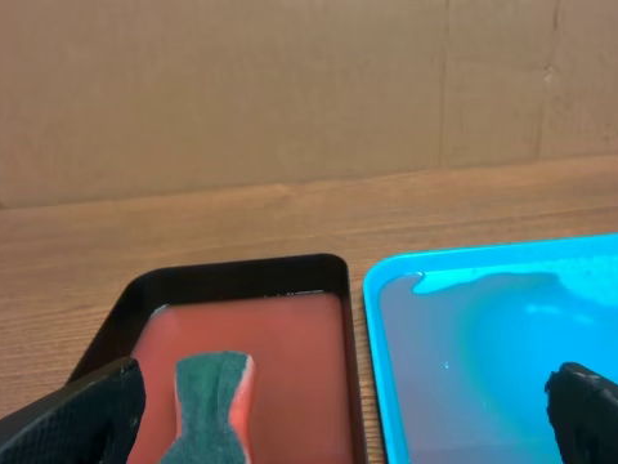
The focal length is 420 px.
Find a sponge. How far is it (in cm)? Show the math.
Position in the image: (213, 374)
Opposite edges: (176, 406), (248, 410)
Apparent span = √((248 − 176)² + (410 − 406)²) = 72 px
Real span ≈ 4.4 cm
Depth = focal length × real span / apparent span = 420 × 4.4 / 72 = 25.7 cm
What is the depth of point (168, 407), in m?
0.289
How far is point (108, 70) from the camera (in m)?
0.541
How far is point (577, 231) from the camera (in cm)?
45.0
